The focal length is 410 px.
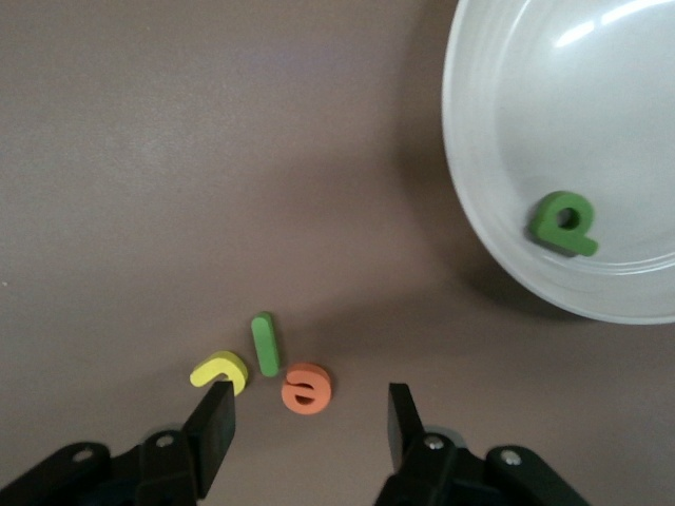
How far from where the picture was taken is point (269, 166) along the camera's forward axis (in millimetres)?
186

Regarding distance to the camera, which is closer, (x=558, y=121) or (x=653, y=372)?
(x=558, y=121)

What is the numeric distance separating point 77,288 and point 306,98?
0.470 feet

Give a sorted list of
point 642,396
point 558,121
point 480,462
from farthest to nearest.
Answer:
1. point 642,396
2. point 558,121
3. point 480,462

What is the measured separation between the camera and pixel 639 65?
17.4 centimetres

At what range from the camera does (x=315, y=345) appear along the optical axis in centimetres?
20.9

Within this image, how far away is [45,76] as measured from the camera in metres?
0.174

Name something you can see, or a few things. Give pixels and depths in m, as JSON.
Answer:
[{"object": "beige plate", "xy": [496, 137], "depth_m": 0.179}]

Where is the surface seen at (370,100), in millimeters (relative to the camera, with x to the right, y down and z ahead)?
(13, -68, 179)

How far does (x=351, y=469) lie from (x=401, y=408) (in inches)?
4.75

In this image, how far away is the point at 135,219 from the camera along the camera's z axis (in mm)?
190

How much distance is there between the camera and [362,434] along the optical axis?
224 mm

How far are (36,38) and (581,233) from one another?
25.2 cm

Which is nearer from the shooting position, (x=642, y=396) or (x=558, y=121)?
(x=558, y=121)

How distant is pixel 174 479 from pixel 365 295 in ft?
0.410

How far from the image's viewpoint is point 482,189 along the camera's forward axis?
178 mm

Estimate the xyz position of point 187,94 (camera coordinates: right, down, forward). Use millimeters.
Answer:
(-67, -70, 177)

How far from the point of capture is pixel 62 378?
21.1cm
